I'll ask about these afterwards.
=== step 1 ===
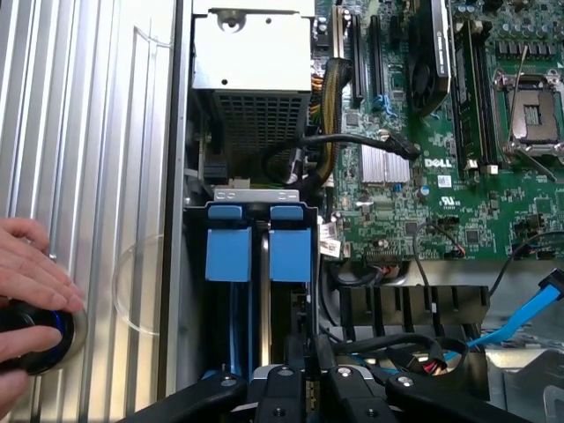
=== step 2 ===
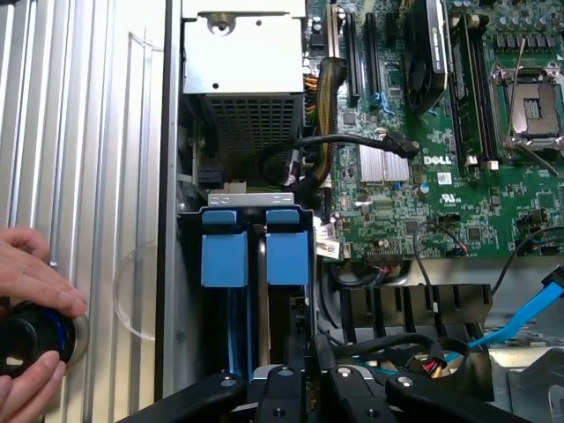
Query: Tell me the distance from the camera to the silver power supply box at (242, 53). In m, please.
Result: about 0.183 m
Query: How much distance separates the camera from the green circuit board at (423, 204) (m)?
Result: about 0.323 m
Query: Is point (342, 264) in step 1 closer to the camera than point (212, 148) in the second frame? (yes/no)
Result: no
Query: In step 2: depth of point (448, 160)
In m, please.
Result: about 0.331 m
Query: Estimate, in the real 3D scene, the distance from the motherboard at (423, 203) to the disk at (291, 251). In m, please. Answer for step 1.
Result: about 0.199 m
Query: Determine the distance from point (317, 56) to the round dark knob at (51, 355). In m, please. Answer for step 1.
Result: about 0.360 m
